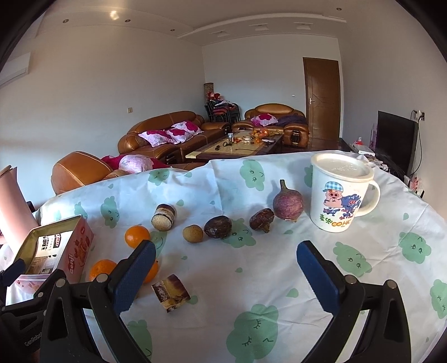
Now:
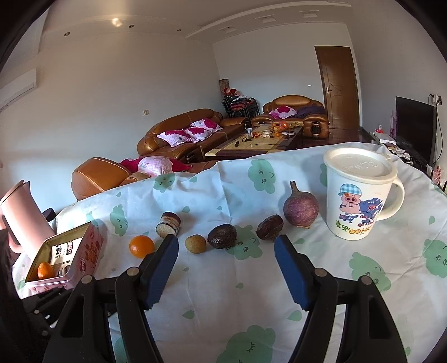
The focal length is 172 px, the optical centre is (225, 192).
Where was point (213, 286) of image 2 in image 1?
[213, 271]
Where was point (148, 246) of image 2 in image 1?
[145, 236]
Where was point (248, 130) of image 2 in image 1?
[229, 135]
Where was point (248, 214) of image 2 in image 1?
[239, 209]
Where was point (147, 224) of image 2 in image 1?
[139, 216]
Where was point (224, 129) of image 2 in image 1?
[205, 133]
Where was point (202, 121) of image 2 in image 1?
[184, 123]
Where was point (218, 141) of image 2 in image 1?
[198, 144]
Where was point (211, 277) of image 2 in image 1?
[210, 264]
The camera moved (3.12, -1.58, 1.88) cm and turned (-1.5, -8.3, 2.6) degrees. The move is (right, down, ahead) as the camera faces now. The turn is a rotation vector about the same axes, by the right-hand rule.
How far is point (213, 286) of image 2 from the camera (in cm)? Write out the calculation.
Same point in image 1: (213, 271)
Lens distortion: too large to triangulate
Estimated depth ≈ 17.0 cm
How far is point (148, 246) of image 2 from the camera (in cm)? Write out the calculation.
Same point in image 1: (145, 236)
Lens distortion: too large to triangulate
Estimated depth ≈ 21.9 cm
